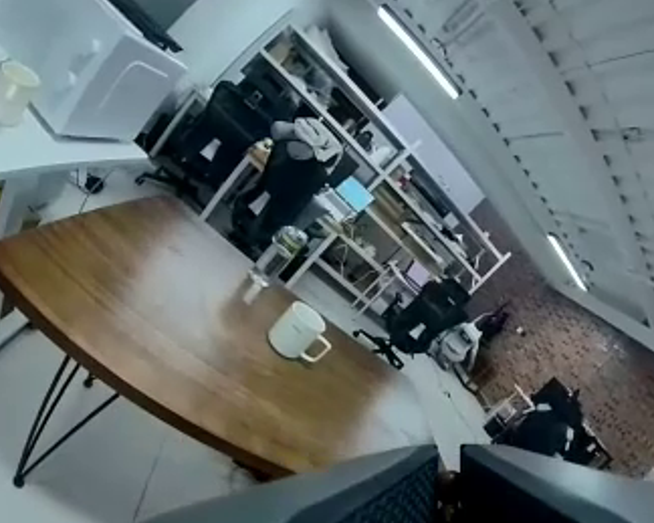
Input: Depth to point x=562, y=443, please. (in feet)
Output: 6.3 feet
Input: 1 foot — is the mug at x=295, y=328 closer than that to the camera? (yes/no)
Output: no
Input: which is deeper point x=618, y=116 or point x=604, y=459
Output: point x=604, y=459
Input: Need depth of point x=531, y=63 from the camera. (in feet)
Output: 7.1 feet
Input: I'm trying to tell which is farther from the camera, point x=535, y=31 or point x=596, y=71.
Output: point x=535, y=31
